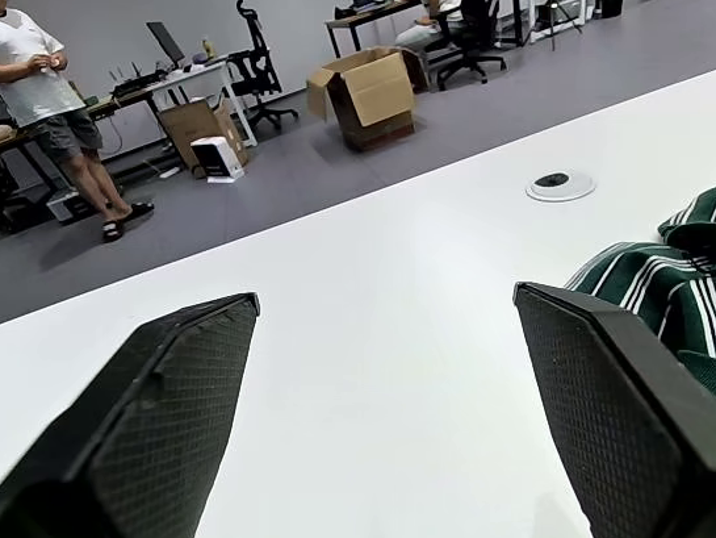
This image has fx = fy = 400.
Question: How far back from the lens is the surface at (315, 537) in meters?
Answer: 0.193m or so.

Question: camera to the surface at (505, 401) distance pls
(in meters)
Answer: Somewhere near 0.224m.

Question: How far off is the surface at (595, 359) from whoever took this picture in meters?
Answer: Its depth is about 0.065m.

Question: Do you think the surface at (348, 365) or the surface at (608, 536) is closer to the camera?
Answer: The surface at (608, 536) is closest.

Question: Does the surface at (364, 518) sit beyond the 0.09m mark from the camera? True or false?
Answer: true

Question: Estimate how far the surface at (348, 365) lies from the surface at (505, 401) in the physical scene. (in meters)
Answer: They're about 0.107m apart.

